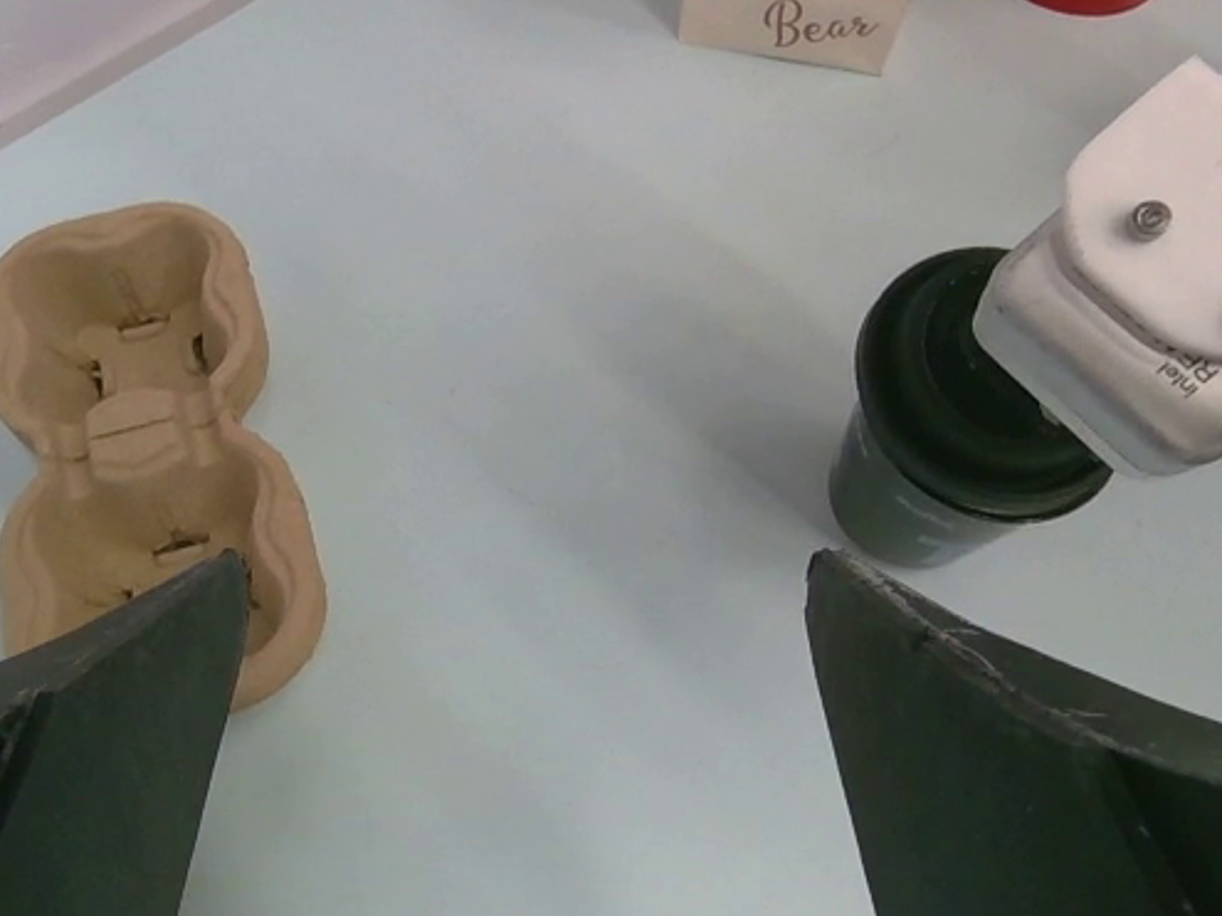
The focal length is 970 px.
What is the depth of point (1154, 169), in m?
0.143
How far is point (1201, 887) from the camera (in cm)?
6.3
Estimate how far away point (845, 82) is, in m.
0.514
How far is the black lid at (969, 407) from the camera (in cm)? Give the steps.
Real size ≈ 8.7 cm
Edges: (906, 275), (1023, 520)
Size in pixels = √((1023 - 906)² + (520 - 275)²) = 272 px
Distance from the camera = focal length × real size / size in pixels = 970 × 8.7 / 272 = 31.0 cm
